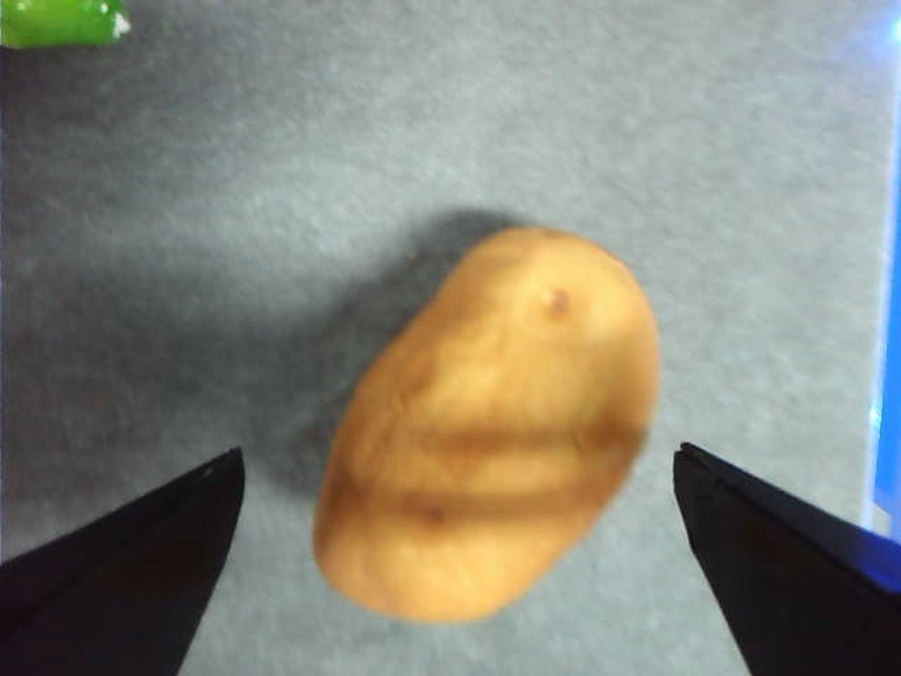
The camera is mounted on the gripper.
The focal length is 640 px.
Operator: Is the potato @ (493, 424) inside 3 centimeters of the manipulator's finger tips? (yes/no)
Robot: yes
